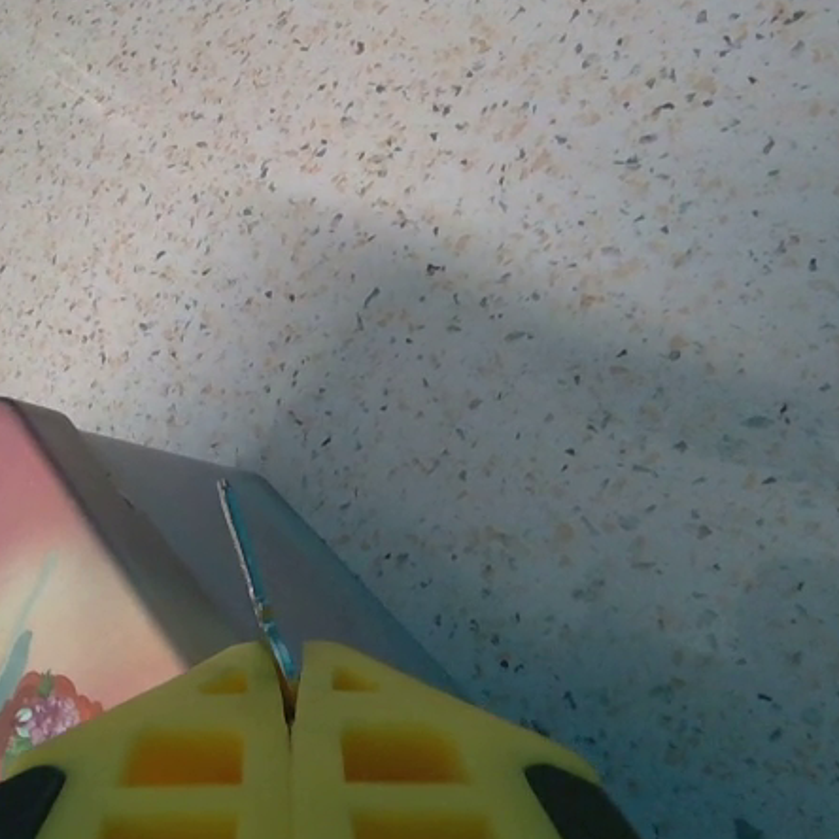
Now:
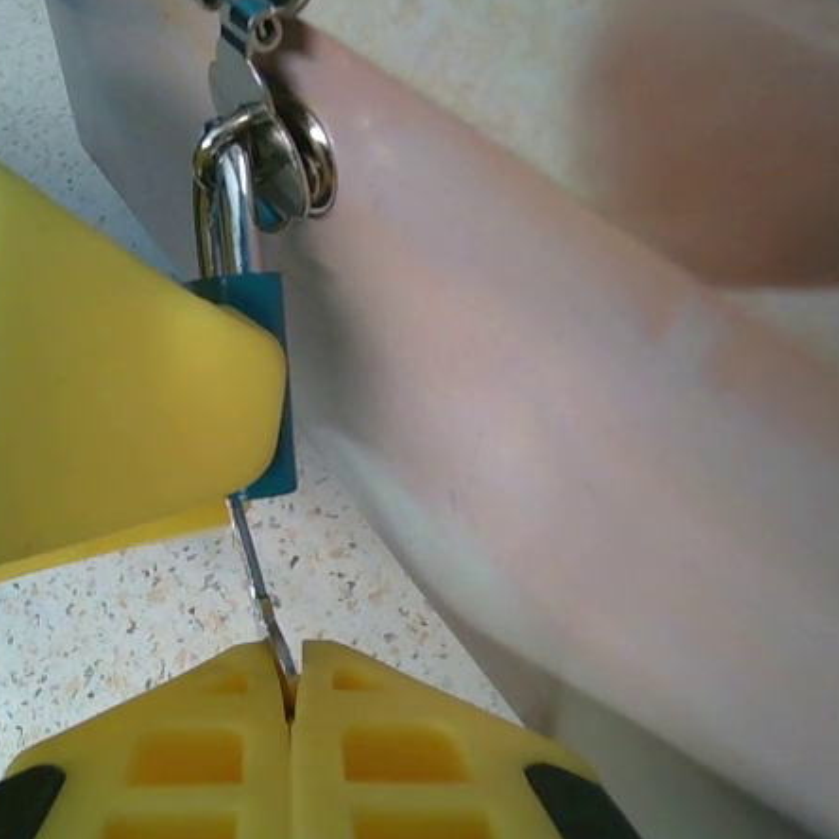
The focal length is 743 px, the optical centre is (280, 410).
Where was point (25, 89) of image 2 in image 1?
out of view
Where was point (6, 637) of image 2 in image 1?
out of view
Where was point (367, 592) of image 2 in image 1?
out of view
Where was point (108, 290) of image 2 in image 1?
out of view
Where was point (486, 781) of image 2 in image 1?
on the gripper
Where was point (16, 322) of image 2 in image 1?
out of view
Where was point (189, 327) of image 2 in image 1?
out of view
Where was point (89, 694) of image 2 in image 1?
out of view
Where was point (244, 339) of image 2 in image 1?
out of view
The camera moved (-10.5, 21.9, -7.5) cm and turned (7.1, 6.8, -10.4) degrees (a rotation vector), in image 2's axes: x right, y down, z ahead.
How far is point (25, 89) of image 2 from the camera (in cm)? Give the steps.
In image 1: out of view, so can't triangulate
Depth: about 36.6 cm
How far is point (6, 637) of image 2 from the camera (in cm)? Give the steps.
In image 1: out of view, so can't triangulate
Depth: about 23.0 cm
